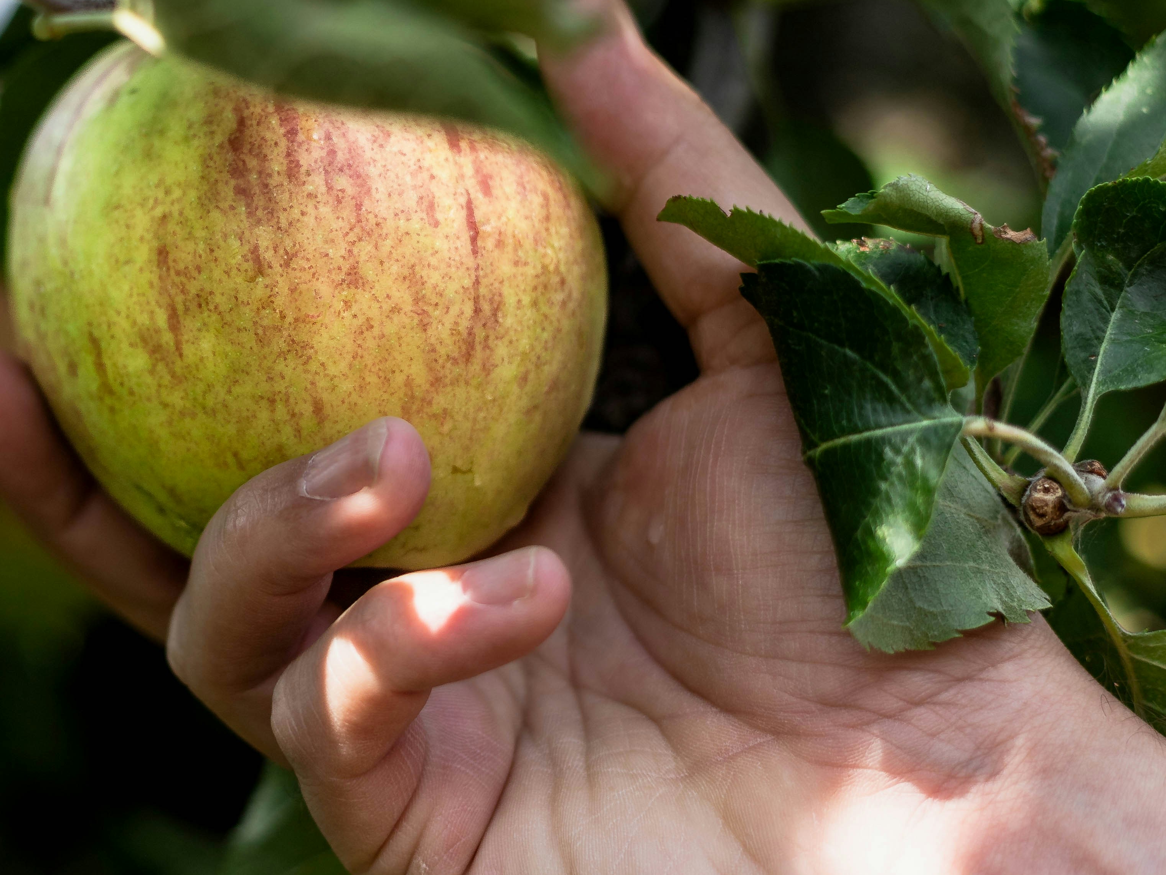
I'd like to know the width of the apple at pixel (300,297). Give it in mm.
86
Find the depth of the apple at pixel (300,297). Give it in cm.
30.0
